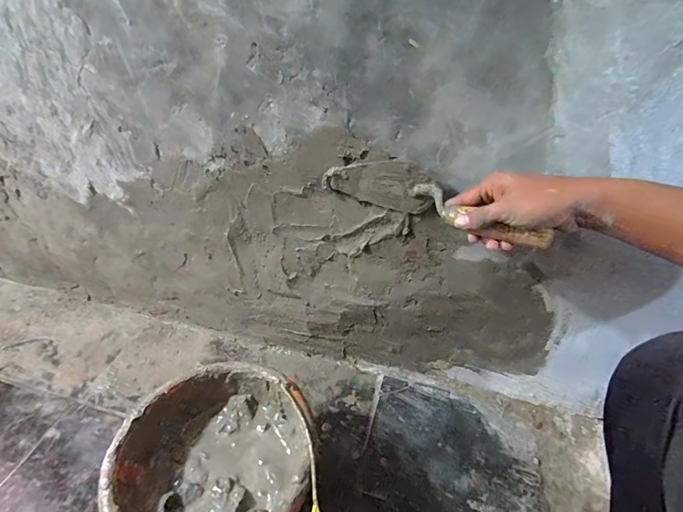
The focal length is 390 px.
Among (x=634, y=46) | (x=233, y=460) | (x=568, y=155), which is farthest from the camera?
(x=233, y=460)

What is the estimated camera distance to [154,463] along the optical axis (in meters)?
0.576

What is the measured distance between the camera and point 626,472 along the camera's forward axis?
38.2cm

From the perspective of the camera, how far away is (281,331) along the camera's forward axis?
87.8 centimetres

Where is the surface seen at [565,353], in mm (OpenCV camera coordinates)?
(382, 165, 668)

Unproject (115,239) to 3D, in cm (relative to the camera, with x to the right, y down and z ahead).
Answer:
(-51.1, -3.8, 88.8)

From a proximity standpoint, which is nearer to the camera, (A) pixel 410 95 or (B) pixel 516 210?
(B) pixel 516 210

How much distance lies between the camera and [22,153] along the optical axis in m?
0.797

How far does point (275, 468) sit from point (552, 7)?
0.687 m

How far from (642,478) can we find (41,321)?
50.33 inches

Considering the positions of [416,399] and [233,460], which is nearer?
[233,460]

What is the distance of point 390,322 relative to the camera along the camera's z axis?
75.9cm

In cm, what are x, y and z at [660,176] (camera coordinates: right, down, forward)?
(37.5, -9.3, 46.0)

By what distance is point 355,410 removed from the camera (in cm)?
79.0

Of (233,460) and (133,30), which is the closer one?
(133,30)

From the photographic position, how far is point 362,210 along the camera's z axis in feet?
2.040

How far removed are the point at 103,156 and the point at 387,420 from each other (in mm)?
739

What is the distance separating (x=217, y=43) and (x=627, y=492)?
70.0 cm

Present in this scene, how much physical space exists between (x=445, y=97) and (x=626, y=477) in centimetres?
45.0

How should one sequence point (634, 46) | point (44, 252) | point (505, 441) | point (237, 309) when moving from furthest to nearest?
point (44, 252), point (237, 309), point (505, 441), point (634, 46)

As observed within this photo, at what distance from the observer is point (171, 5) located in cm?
51.7

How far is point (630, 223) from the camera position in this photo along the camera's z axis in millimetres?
397

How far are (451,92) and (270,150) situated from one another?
0.280 meters
